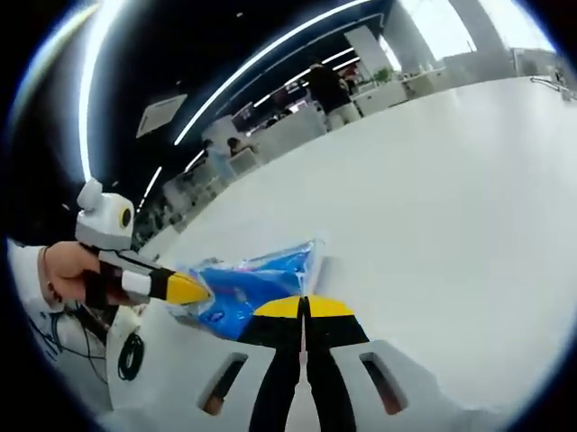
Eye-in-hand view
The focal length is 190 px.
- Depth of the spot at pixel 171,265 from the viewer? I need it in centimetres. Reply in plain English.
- Looking through the camera, the spot at pixel 171,265 is about 48.0 cm away.
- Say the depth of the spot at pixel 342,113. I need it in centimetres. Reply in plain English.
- The spot at pixel 342,113 has a depth from the camera of 233.8 cm.
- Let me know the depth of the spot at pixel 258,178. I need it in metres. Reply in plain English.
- The spot at pixel 258,178 is at a depth of 0.780 m.
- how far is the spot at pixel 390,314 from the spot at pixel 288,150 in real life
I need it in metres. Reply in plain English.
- Going straight from the spot at pixel 288,150 to the spot at pixel 390,314 covers 1.134 m.
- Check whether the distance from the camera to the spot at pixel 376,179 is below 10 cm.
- No
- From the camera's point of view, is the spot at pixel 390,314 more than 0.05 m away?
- Yes
